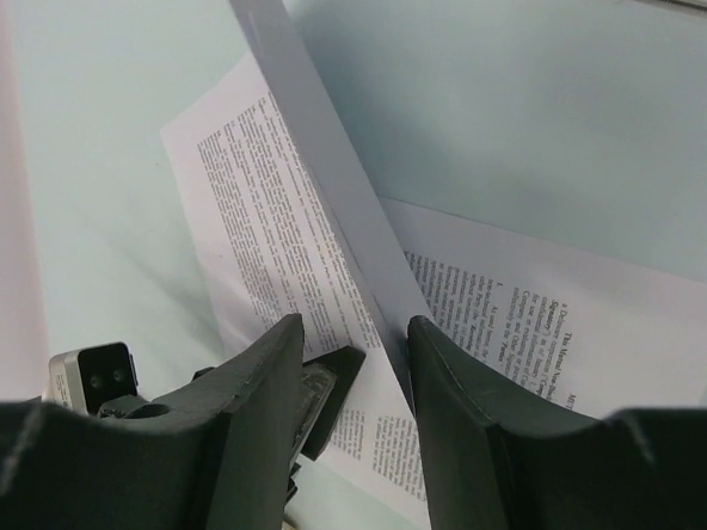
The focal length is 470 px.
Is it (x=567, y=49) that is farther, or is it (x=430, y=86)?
(x=430, y=86)

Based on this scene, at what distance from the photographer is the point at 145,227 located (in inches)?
16.71

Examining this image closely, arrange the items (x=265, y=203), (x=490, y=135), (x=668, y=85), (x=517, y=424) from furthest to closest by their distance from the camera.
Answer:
(x=265, y=203) → (x=490, y=135) → (x=668, y=85) → (x=517, y=424)

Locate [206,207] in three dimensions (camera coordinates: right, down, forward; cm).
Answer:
(-11.3, -4.5, 35.8)

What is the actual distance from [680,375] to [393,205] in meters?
0.151

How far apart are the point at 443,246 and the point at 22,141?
1.783 ft

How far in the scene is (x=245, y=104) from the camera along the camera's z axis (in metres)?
0.304

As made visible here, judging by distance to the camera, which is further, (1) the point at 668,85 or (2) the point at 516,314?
(2) the point at 516,314

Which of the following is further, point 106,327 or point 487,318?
point 106,327

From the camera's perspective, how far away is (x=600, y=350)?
0.203 meters

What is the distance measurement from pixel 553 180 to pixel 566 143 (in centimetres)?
1.6

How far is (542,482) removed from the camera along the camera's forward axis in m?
0.046

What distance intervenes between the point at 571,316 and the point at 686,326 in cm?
4.3

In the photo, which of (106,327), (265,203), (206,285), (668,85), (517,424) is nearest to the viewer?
(517,424)

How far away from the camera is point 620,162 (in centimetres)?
18.0

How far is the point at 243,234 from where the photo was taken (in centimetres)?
34.0

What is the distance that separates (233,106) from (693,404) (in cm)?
30.0

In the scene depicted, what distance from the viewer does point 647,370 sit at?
19.3 centimetres

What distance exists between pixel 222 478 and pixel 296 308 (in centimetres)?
26.6

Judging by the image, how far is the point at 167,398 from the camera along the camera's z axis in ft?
0.270

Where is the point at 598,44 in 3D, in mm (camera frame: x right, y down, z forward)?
(93, -84, 175)

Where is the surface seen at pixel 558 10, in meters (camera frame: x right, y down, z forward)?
(0.081, -0.101, 0.182)

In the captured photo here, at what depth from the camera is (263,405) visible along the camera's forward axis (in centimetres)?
8.5
